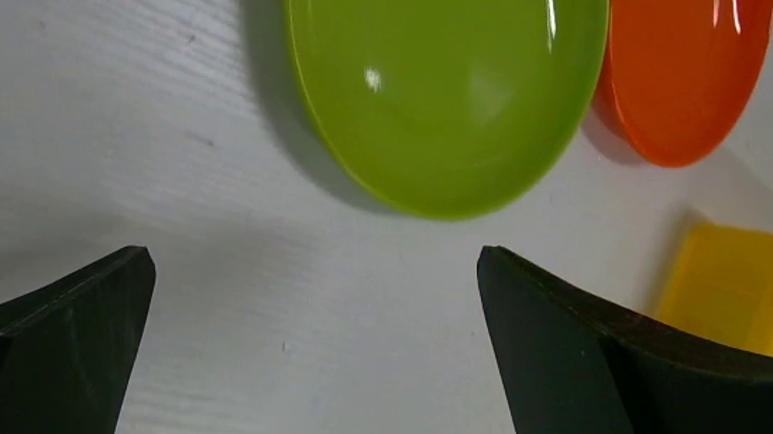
Q: Tell me if the yellow bin at pixel (x=722, y=292) is on the right or left side of the gripper as shown in the photo.
A: right
Q: Hey, if I nudge the gripper 4 centimetres forward, are the fingertips going to end up past the yellow bin at pixel (x=722, y=292)? Yes or no?
A: No
